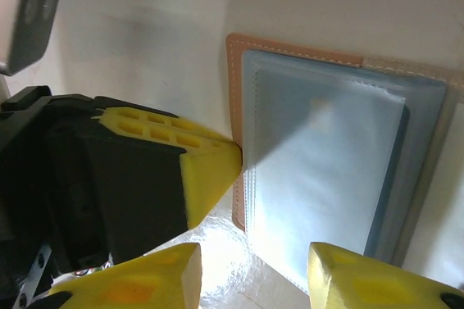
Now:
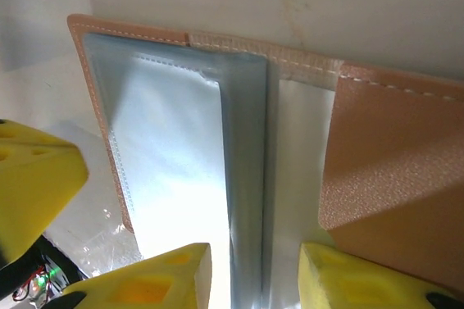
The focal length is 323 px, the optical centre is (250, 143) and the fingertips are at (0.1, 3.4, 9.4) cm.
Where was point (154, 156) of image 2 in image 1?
[300, 158]
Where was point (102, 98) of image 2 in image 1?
[253, 104]
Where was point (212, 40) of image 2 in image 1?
[388, 64]
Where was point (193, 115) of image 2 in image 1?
[366, 125]
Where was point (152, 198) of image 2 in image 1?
[280, 196]
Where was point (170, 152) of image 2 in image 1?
[323, 156]
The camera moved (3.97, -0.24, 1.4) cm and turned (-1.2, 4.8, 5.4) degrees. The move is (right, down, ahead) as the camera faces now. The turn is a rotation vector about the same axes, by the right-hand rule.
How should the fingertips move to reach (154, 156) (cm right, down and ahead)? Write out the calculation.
In image 1: (300, 158)
Lens distortion: small
Without the rotation = (300, 158) rotated by (1.2, -4.8, -5.4) degrees = (273, 148)
Shift in x = 273 - 154 = 119 px
Pixels from centre = 273 - 250 = 23 px
Depth = (focal length * move right - pixels from centre * move ahead) / shift = (323 * 3.97 - 23 * 1.4) / 119 = (1282.31 - 32.2) / 119 = 1250.11 / 119 = 10.5 cm
Right of the camera = (x - centre x) * depth / focal length = (154 - 250) * 10.5 / 323 = -3.1 cm
Down from the camera = (y - centre y) * depth / focal length = (156 - 143) * 10.5 / 323 = 0.4 cm
Offset = (right, down, depth) - fingertips = (-3.1, 0.4, 10.5) - (0.1, 3.4, 9.4) = (-3.2, -3.0, 1.1) cm
Between the fingers? no
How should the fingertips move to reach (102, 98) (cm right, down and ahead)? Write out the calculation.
In image 1: (253, 104)
Lens distortion: small
Without the rotation = (253, 104) rotated by (1.2, -4.8, -5.4) degrees = (222, 98)
Shift in x = 222 - 102 = 120 px
Pixels from centre = 222 - 250 = -28 px
Depth = (focal length * move right - pixels from centre * move ahead) / shift = (323 * 3.97 - (-28) * 1.4) / 120 = (1282.31 - (-39.2)) / 120 = 1321.51 / 120 = 11.0 cm
Right of the camera = (x - centre x) * depth / focal length = (102 - 250) * 11.0 / 323 = -5.0 cm
Down from the camera = (y - centre y) * depth / focal length = (98 - 143) * 11.0 / 323 = -1.5 cm
Offset = (right, down, depth) - fingertips = (-5.0, -1.5, 11.0) - (0.1, 3.4, 9.4) = (-5.1, -4.9, 1.6) cm
Between the fingers? no
